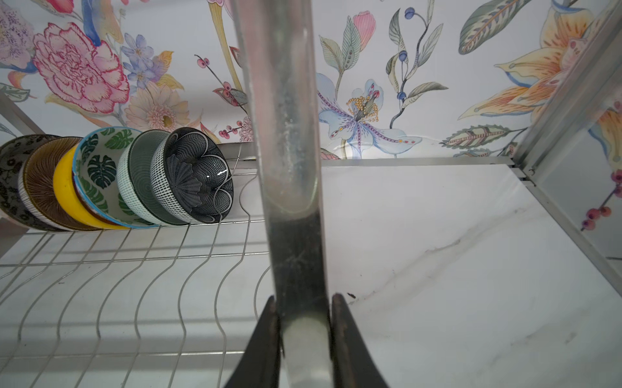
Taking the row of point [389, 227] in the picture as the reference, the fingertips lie below it.
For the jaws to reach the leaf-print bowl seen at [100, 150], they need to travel 23 centimetres to the left, 1 centimetre up and 17 centimetres forward.
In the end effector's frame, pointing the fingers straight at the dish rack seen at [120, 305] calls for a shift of 21 centimetres to the left and 13 centimetres down.
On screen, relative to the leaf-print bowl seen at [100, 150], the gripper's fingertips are lower.
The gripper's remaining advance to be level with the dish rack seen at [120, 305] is 10 centimetres.
